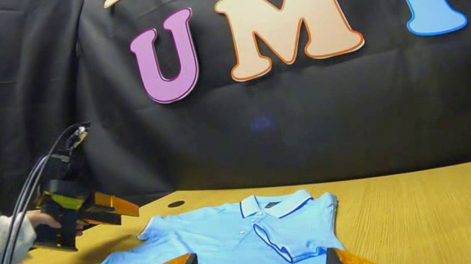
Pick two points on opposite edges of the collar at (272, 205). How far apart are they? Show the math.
True span: about 14.8 cm
Edges: (240, 209), (305, 202)
Span in the image = sqrt((305 - 240)^2 + (209 - 202)^2) = 65 px
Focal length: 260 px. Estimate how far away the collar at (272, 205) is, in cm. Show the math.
Distance from the camera = focal length * true span / span in the image = 260 * 14.8 / 65 = 59.2 cm
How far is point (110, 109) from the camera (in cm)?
91.1
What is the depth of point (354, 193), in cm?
52.9
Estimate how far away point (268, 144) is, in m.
0.72
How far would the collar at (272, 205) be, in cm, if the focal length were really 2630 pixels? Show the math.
Distance from the camera = focal length * true span / span in the image = 2630 * 14.8 / 65 = 598.8 cm
